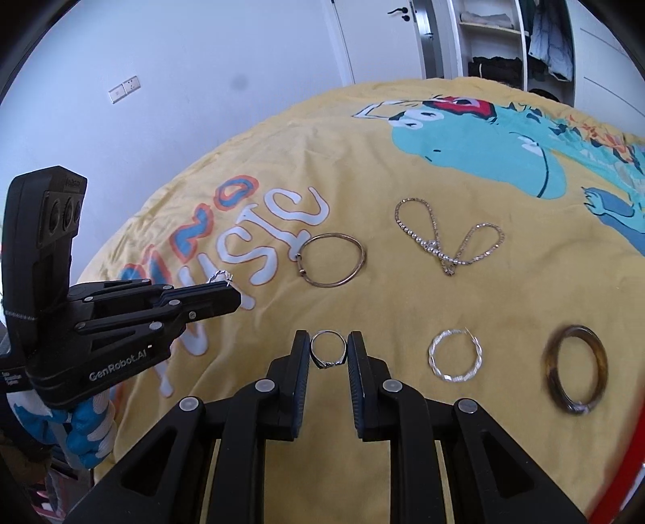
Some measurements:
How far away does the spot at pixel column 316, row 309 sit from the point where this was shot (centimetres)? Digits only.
20.8

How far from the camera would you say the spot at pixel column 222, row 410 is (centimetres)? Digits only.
6.8

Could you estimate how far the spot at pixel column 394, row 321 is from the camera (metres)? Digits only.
0.183

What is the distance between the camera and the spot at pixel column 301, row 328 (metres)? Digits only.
0.198

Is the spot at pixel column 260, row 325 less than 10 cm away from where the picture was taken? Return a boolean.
False

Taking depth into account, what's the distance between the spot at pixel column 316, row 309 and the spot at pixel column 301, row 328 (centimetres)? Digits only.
2.1

